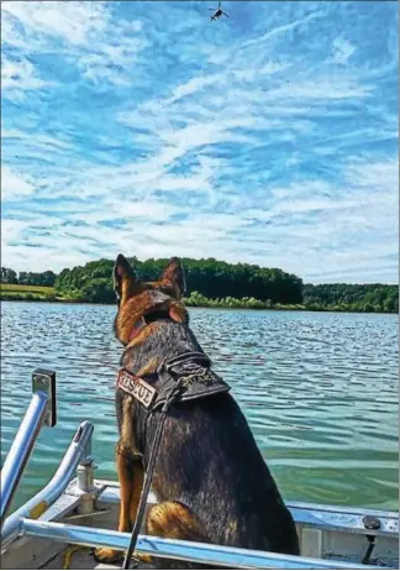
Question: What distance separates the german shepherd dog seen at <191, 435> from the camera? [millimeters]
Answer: 2334

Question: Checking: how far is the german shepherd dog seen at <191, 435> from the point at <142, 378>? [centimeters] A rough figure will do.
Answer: 26

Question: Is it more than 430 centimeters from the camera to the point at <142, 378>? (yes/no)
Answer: No.

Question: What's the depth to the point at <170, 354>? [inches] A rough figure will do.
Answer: 100

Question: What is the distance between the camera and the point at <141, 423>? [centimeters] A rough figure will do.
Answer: 252

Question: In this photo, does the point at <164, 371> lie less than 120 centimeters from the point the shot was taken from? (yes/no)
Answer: No.

